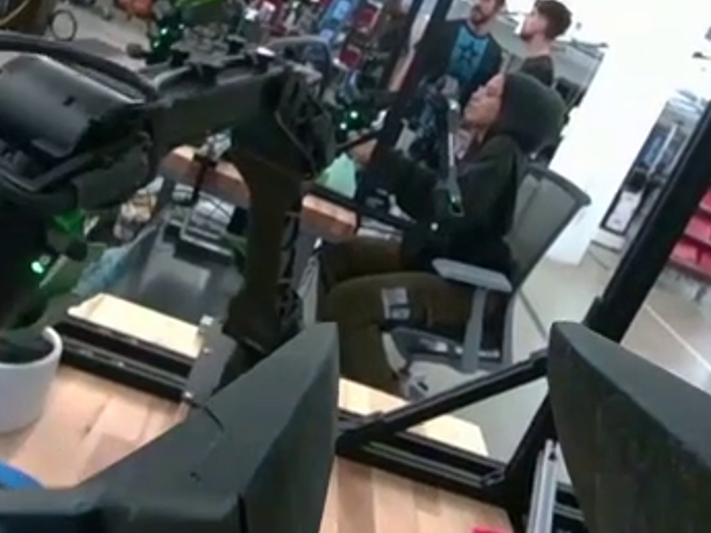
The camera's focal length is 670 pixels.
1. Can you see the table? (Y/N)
Y
